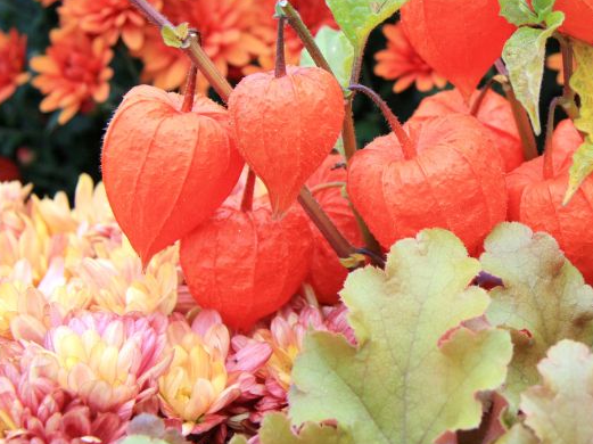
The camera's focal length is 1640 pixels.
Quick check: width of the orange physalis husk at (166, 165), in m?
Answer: Close to 0.053 metres.
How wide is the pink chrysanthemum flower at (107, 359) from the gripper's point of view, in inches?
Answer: Just about 1.6 inches.
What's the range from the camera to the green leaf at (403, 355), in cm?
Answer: It's roughly 47.3 centimetres from the lens.
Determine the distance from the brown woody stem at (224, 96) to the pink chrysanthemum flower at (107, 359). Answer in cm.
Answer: It comes to 9.1 centimetres.
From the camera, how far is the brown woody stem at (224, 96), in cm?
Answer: Close to 52.7 centimetres.
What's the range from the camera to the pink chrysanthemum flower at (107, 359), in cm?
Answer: About 51.1 centimetres.
